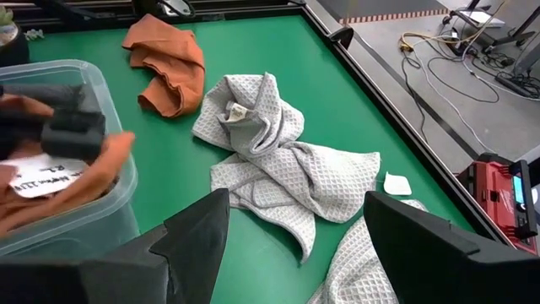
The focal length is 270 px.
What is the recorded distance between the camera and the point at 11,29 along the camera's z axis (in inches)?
16.72

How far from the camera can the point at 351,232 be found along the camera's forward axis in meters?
0.367

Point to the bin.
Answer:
(123,214)

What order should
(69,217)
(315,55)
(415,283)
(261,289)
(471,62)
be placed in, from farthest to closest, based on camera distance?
(471,62)
(315,55)
(261,289)
(69,217)
(415,283)

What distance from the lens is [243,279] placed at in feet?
1.051

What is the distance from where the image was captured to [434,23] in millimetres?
2855

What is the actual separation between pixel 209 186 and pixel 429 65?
255.7cm

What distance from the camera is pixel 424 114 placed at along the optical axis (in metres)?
1.940

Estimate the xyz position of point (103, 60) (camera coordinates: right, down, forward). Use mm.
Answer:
(-319, -174, 510)

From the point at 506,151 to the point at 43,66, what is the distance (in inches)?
94.10

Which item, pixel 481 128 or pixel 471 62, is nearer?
pixel 481 128

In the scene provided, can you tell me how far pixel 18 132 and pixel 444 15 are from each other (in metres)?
3.796

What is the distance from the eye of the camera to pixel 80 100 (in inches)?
10.45

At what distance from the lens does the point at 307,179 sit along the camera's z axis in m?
0.372

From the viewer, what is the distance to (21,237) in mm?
183

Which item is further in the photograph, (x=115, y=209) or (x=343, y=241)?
(x=343, y=241)

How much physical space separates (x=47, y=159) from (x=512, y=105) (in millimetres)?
2870

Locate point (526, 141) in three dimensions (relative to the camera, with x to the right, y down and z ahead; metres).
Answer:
(1.793, -0.085, 1.926)
